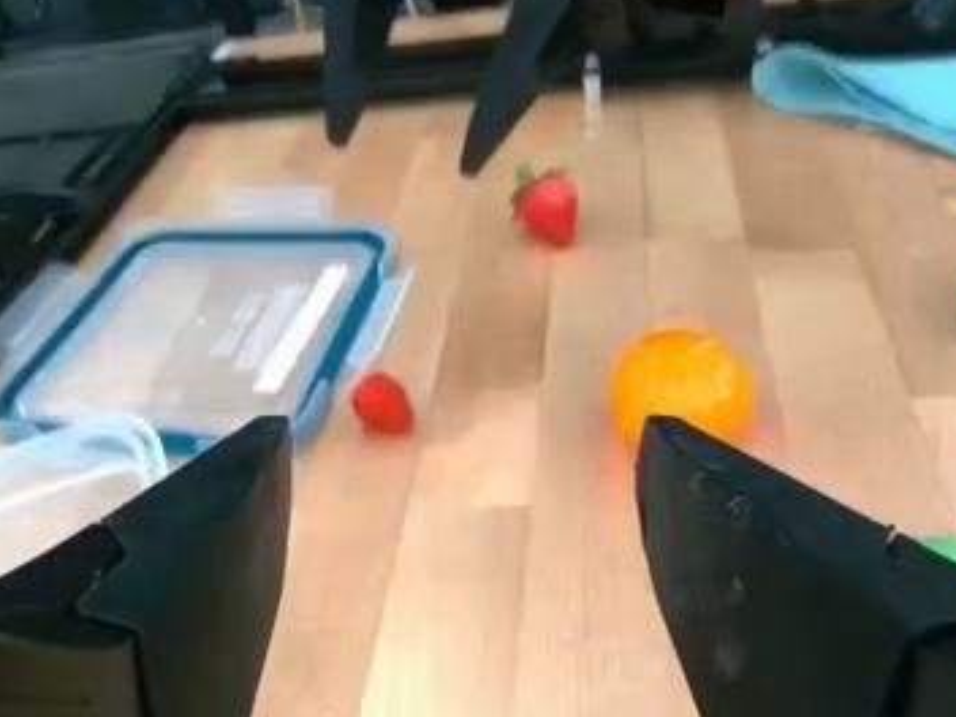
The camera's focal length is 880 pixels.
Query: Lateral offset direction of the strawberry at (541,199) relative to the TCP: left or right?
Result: Right.
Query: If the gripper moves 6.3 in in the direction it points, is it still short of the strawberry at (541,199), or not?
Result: Yes.
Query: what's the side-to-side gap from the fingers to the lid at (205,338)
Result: 4.1 in to the left.
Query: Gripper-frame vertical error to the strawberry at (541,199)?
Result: 1.9 in down.
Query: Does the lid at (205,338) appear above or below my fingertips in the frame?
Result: Above.
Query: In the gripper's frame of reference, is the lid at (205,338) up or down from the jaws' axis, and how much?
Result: 4.4 in down.
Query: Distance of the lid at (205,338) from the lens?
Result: About 17.3 in.
